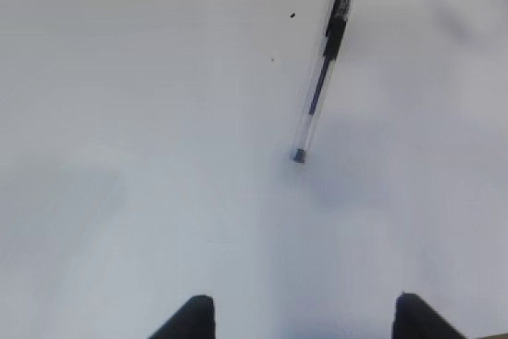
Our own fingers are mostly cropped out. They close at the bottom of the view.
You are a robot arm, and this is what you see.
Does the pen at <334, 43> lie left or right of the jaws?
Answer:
Right.
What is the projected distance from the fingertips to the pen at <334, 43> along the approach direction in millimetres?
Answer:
Around 262 mm.
